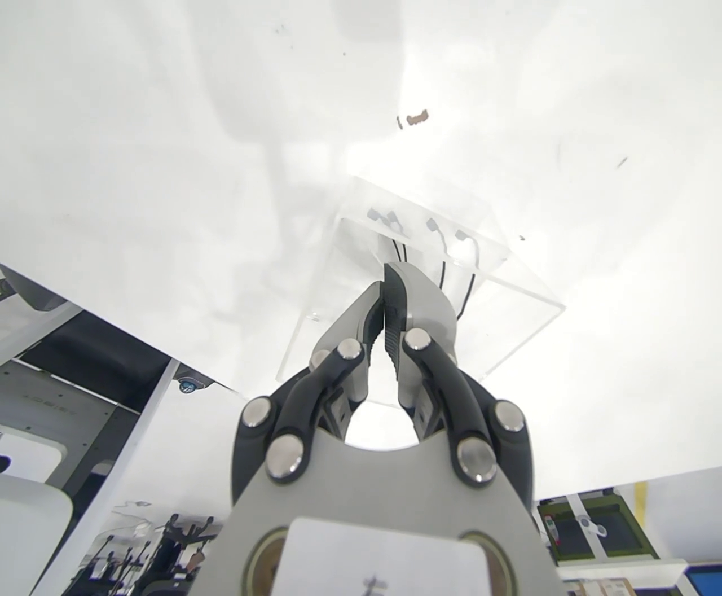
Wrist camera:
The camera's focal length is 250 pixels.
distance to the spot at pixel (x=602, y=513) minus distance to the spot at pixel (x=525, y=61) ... 1.82 meters
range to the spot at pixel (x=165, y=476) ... 2.06 meters
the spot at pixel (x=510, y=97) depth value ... 0.09 meters
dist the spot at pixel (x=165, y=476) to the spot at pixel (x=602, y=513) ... 3.46 meters
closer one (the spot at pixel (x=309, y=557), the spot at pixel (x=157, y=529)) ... the spot at pixel (x=309, y=557)
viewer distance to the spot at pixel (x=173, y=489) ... 2.25 meters
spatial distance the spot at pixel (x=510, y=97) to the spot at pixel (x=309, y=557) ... 0.14 meters
